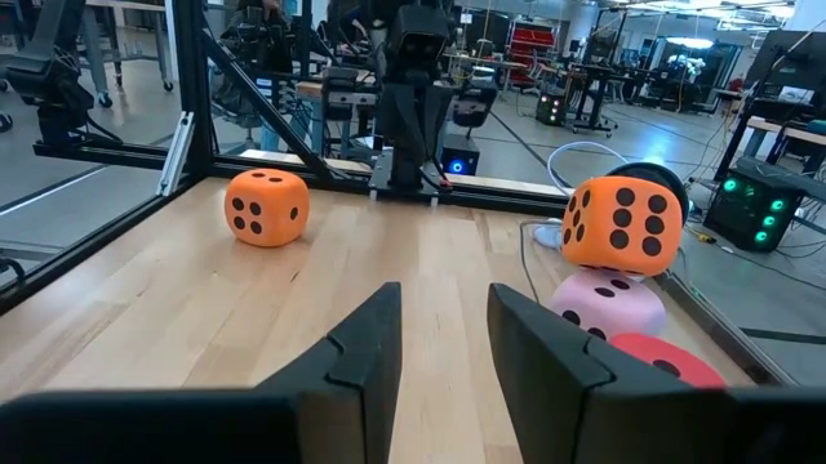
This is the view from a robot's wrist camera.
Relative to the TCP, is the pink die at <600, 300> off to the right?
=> yes
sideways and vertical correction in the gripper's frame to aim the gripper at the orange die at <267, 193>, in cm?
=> left by 18.2 / down by 7.9
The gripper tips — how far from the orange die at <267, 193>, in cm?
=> 43.5
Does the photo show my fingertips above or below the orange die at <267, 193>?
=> below
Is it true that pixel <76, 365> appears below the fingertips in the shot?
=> yes
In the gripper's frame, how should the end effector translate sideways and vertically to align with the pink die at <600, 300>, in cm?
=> right by 15.0 / down by 12.5
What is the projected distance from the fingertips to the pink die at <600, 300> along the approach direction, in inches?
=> 8.4
